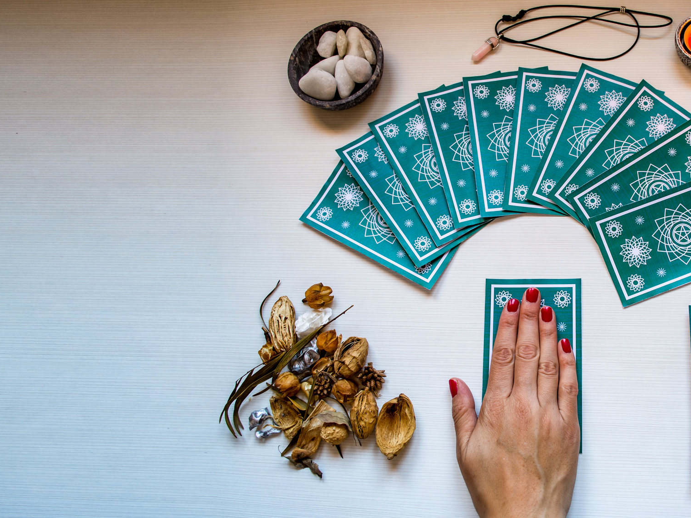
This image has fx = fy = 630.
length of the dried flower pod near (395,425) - 47 mm
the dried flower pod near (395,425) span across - 26 mm
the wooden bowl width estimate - 70 mm
